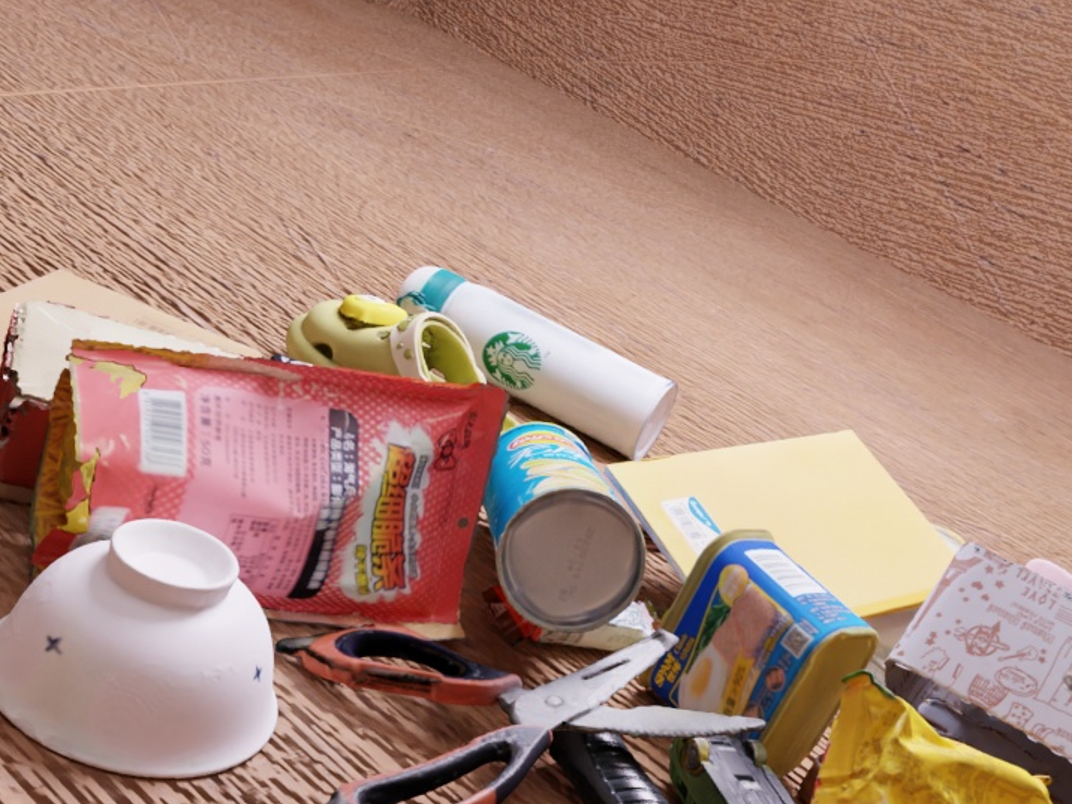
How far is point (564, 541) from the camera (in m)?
0.690
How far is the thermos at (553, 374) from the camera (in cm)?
104.9
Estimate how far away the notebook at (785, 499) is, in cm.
83.7
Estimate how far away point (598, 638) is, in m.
0.720
